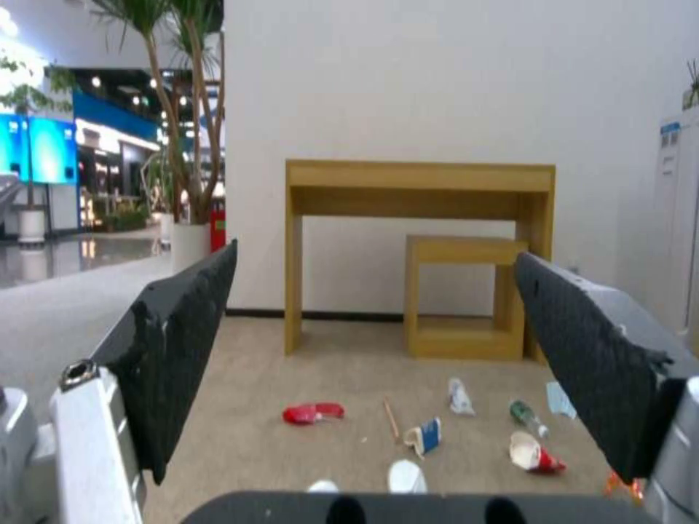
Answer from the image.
Prompt: how far the point at (457, 149) from the point at (561, 97)
I need it in feet.
Response: 2.3 feet

Prompt: how far the point at (295, 385) from the point at (629, 245)
I need it in feet.
Response: 7.4 feet

Prompt: how far the point at (406, 36) from the point at (496, 188)
I need it in feet.
Response: 3.3 feet

Prompt: Is the point at (561, 97) nearer than 12 feet to the camera or not? Answer yes or no.
Response: yes

